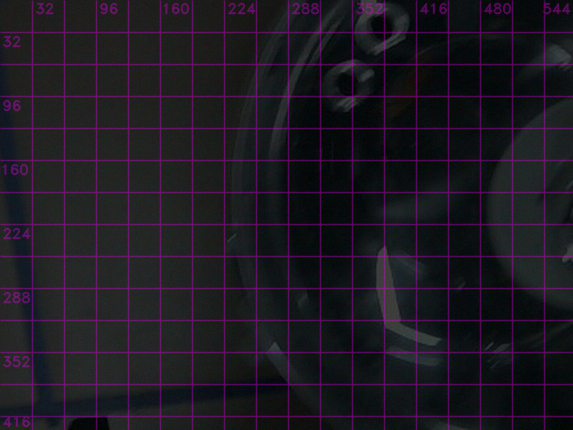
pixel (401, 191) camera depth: 32 centimetres
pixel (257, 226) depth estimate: 29 centimetres
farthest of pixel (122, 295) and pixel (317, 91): pixel (122, 295)
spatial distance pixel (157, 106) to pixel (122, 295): 10 centimetres
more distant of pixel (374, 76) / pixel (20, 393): pixel (20, 393)
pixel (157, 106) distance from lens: 36 centimetres
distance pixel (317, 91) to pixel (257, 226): 6 centimetres
